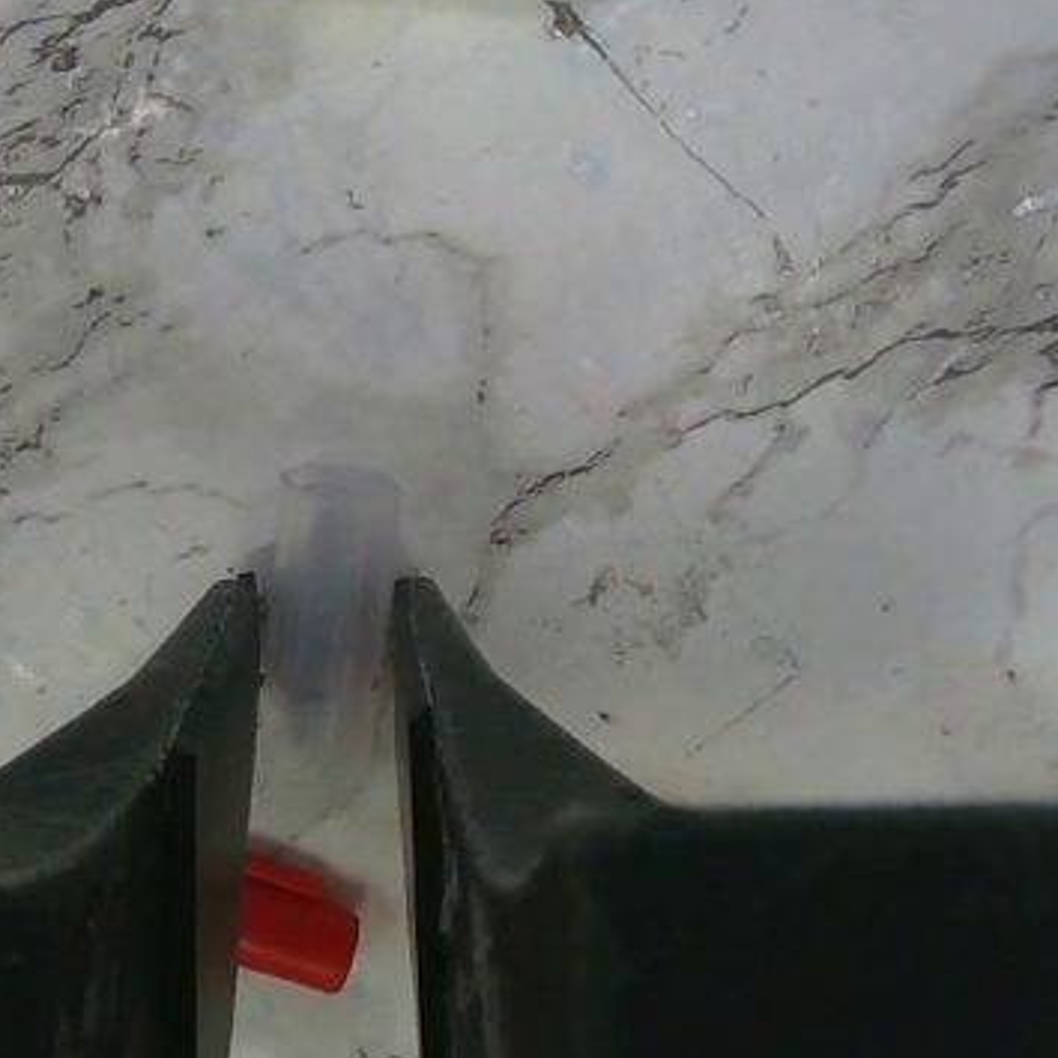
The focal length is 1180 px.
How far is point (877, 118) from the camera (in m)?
0.132
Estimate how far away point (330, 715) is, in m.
0.157
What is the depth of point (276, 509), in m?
0.149
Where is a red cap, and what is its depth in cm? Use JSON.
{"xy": [300, 933], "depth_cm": 15.8}
